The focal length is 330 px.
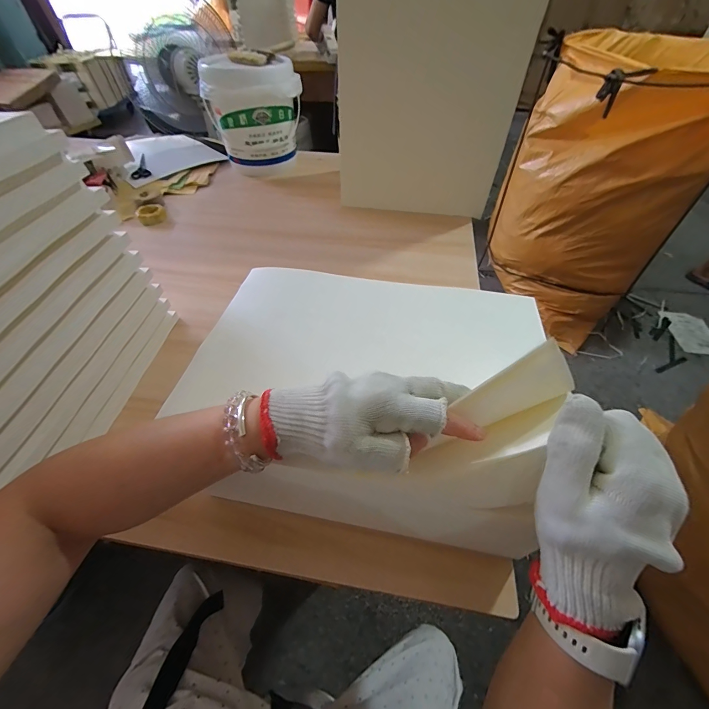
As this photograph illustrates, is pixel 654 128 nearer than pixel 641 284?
Yes

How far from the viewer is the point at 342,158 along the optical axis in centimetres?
80.0

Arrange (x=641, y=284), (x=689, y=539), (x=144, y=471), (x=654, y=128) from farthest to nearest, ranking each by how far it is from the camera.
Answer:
(x=641, y=284) > (x=654, y=128) > (x=689, y=539) > (x=144, y=471)

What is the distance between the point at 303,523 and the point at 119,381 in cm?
34.7

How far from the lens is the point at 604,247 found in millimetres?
1349

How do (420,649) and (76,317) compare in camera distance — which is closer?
(76,317)

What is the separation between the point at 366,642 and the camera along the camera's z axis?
93.0 cm

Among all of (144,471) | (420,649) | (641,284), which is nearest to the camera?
(144,471)

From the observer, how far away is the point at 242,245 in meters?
0.795

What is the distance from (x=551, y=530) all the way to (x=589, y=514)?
25 millimetres

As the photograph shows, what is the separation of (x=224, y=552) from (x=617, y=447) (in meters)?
0.410

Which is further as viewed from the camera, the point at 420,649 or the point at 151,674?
the point at 420,649

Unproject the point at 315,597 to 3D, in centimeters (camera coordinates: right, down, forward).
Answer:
(-11.8, 74.3, 100.4)

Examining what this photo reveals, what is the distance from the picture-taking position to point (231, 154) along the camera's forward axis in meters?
0.970

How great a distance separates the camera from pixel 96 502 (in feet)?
0.787

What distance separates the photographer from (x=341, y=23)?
617 mm

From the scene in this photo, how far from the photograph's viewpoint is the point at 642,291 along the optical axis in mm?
1799

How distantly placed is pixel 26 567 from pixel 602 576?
36.4 cm

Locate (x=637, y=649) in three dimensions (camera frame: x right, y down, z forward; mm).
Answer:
(161, 168, 188)

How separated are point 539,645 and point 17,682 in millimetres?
1264

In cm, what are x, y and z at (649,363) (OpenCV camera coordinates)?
(134.6, 4.3, 150.2)

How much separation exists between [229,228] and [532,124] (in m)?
1.317

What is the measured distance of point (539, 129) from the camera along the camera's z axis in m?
1.307
